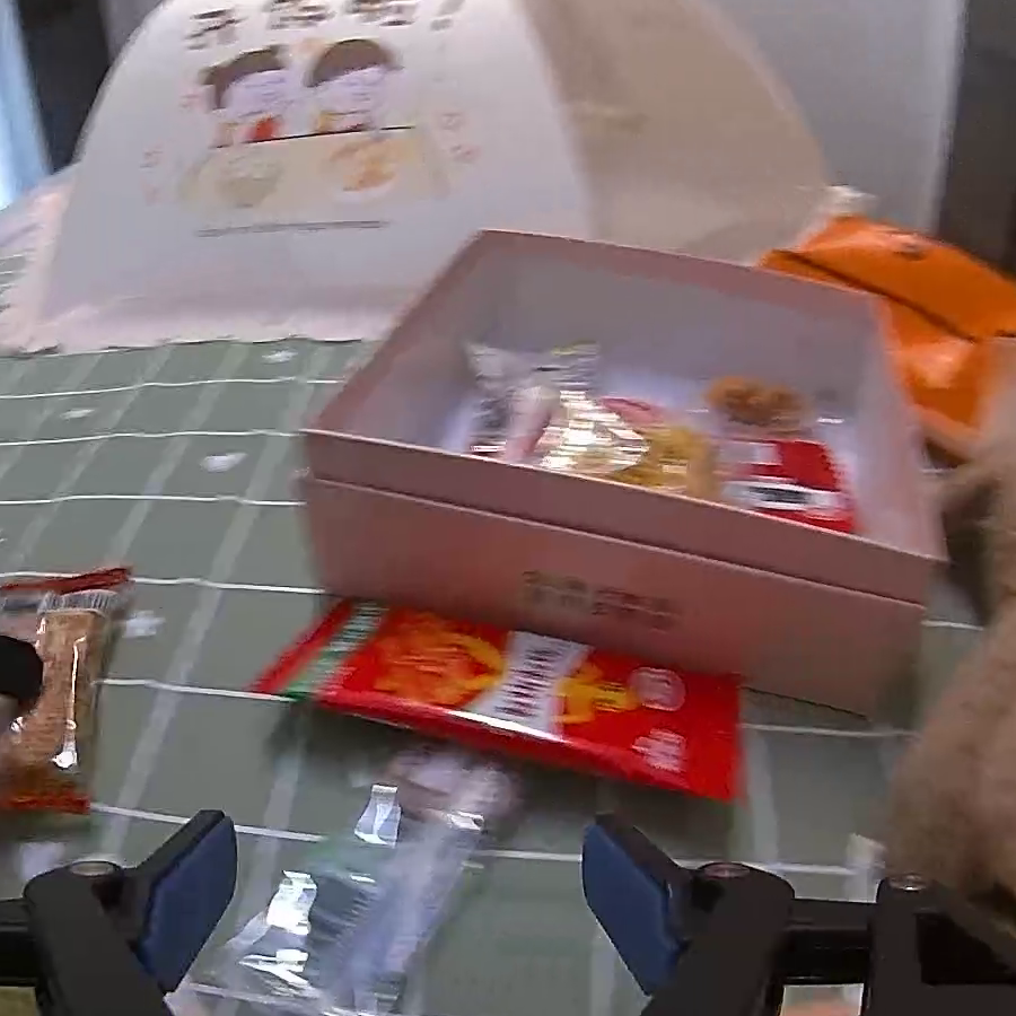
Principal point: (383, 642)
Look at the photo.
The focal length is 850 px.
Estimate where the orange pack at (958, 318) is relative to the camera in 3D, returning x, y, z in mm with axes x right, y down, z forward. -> [257, -143, 307]
